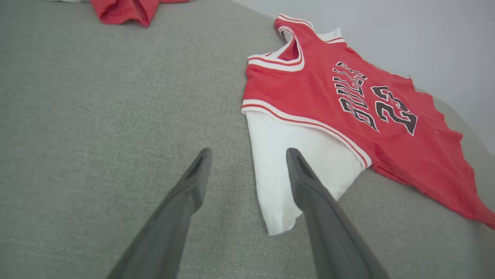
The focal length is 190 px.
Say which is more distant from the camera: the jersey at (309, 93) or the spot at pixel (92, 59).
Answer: the jersey at (309, 93)
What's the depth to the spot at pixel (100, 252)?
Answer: around 4.6 inches
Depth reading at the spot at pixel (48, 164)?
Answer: around 5.0 inches
